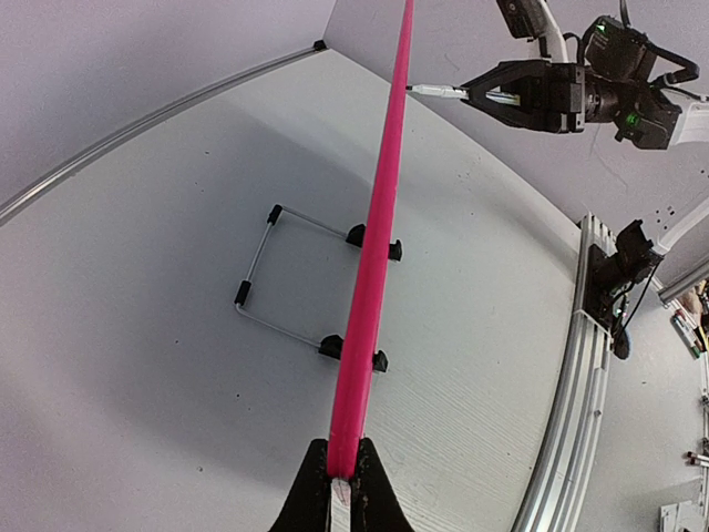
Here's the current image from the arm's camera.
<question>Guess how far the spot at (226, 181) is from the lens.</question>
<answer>~48.0 centimeters</answer>
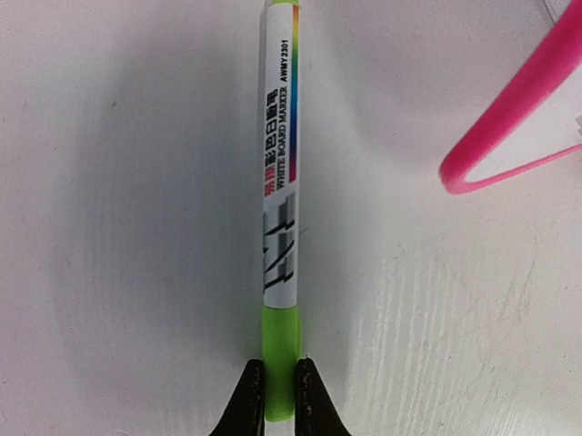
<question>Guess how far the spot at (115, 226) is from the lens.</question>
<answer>~9.1 centimeters</answer>
